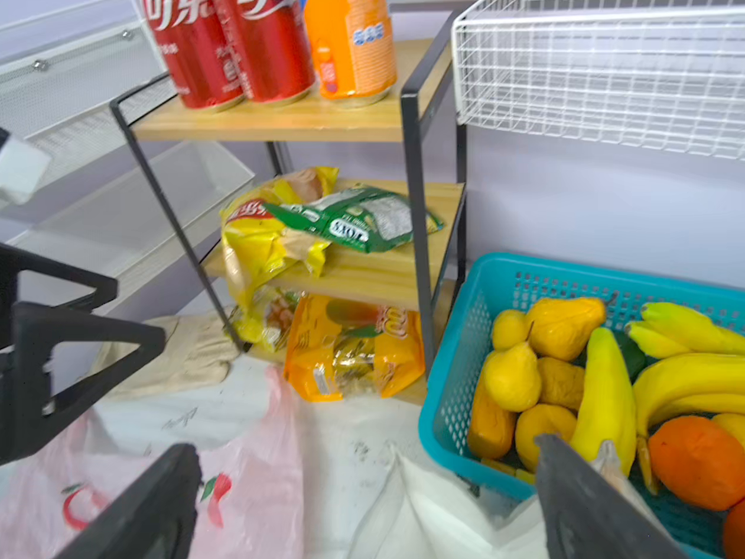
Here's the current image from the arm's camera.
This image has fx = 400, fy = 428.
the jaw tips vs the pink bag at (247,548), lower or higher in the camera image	higher
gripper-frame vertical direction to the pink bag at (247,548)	down
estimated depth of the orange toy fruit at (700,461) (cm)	33.7
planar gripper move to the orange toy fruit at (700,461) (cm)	right 29.1, down 22.6
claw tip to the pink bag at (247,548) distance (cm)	34.7
